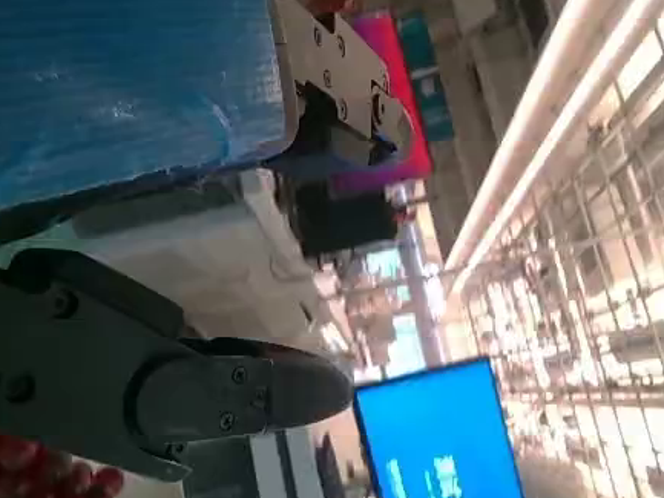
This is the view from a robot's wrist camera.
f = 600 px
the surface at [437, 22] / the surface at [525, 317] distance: 2.74 m
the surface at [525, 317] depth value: 5.60 m
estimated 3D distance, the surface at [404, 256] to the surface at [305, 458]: 4.32 m
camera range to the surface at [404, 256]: 5.58 m
